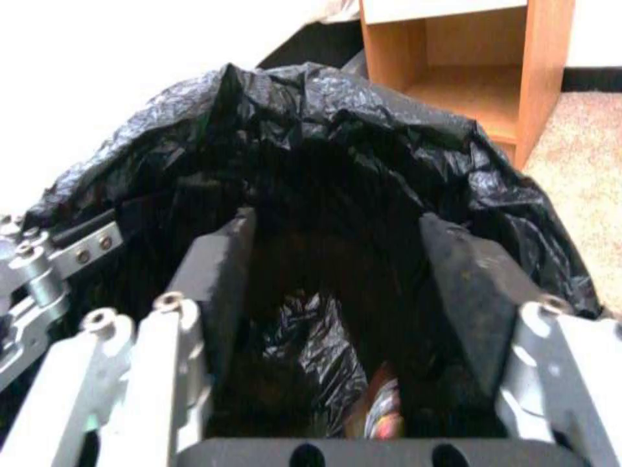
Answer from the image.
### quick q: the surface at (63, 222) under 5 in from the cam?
No.

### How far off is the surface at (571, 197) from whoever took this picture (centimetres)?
63 cm.

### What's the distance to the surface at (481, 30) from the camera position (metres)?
0.91 m.

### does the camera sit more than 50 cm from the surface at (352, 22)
Yes.

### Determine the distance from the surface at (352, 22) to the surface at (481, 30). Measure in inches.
15 in.

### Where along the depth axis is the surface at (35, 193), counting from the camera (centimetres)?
45 cm.

